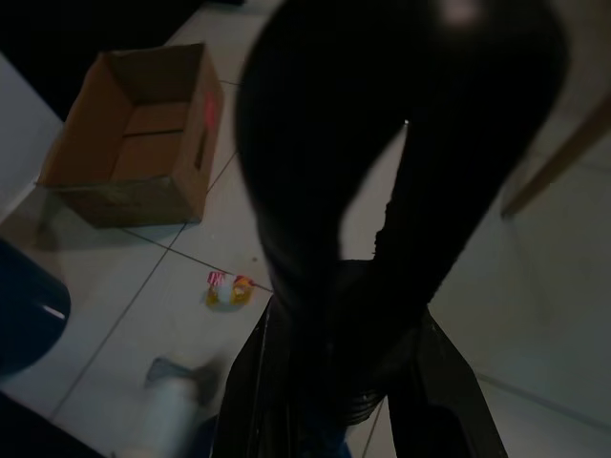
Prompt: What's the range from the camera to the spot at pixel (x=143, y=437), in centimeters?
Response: 71.9 cm

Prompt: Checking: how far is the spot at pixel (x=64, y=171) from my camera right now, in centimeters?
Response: 86.9 cm

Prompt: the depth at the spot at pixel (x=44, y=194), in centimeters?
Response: 96.7 cm

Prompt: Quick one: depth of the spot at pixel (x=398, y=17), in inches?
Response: 1.8 in

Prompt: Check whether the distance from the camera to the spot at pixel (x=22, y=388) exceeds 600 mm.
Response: yes

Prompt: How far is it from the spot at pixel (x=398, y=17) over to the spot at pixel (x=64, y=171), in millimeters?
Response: 998 mm

